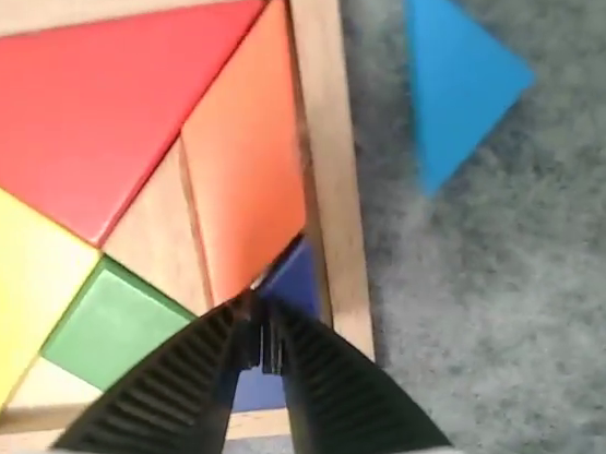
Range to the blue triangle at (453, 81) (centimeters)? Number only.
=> 10.4
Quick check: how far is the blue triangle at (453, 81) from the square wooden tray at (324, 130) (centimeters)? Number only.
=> 2.9
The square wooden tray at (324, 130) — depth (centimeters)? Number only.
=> 10.7
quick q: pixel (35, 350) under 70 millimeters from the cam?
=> No
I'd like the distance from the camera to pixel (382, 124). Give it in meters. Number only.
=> 0.115
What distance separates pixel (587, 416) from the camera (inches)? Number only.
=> 5.5
